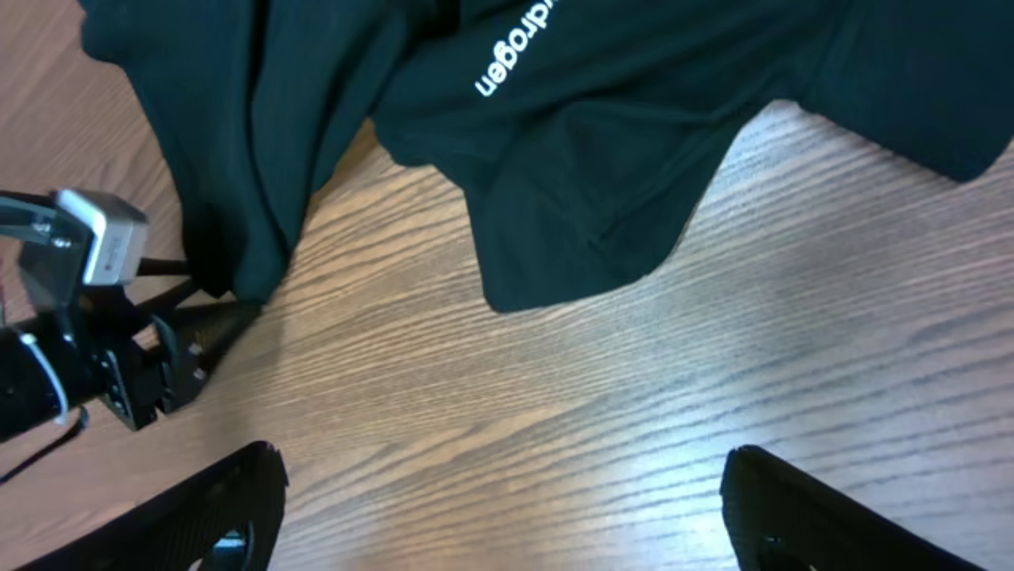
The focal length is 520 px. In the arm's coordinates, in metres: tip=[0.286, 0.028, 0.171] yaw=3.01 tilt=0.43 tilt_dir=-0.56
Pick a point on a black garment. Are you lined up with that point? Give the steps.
Black garment: pixel (575, 103)
Going straight down, the gripper lands at: (642, 274)
Gap right in the picture ≈ -0.033 m
Gap up in the picture ≈ 0.078 m
Picture right, in the arm's axes = (cos(yaw), sin(yaw)) = (cos(3.01), sin(3.01)) = (-0.991, 0.131)
Picture up, in the arm's axes = (-sin(yaw), cos(yaw)) = (-0.131, -0.991)
Move = gap right * picture right + gap up * picture up = -0.033 * (-0.991, 0.131) + 0.078 * (-0.131, -0.991) = (0.022, -0.082) m
Goal = tip + move = (0.286, 0.028) + (0.022, -0.082) = (0.308, -0.054) m
Length of the move = sqrt(0.022^2 + (-0.082)^2) = 0.085 m
Lined up (within 0.02 m)? 0.085 >= 0.02, so no
